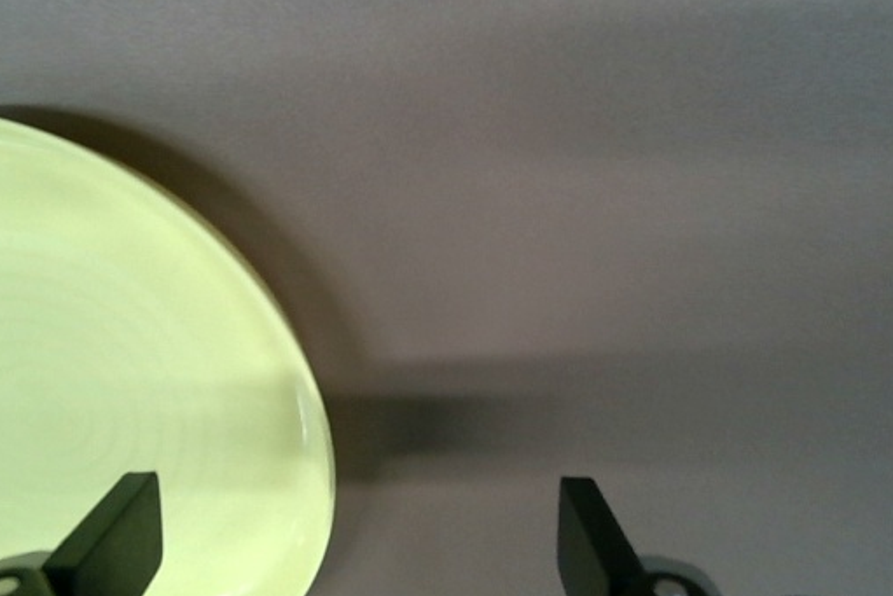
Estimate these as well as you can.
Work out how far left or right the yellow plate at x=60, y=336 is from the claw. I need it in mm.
left: 84 millimetres
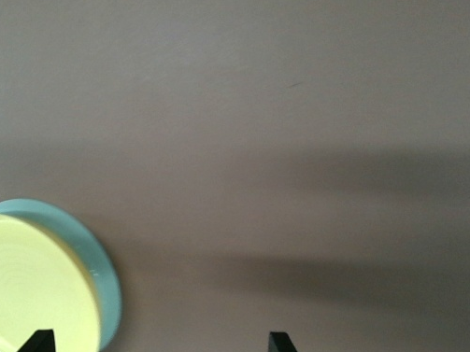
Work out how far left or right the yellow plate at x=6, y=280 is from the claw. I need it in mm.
left: 164 millimetres
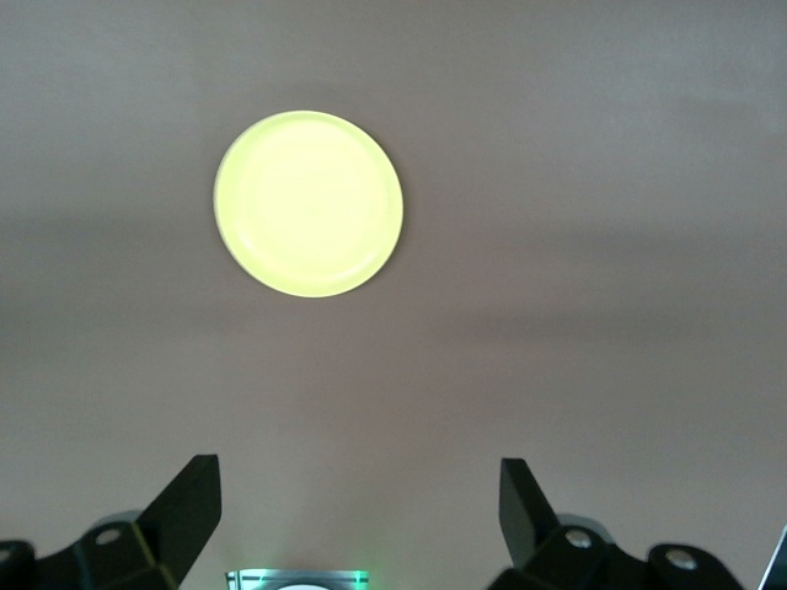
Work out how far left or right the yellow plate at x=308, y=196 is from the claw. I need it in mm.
left: 75 millimetres
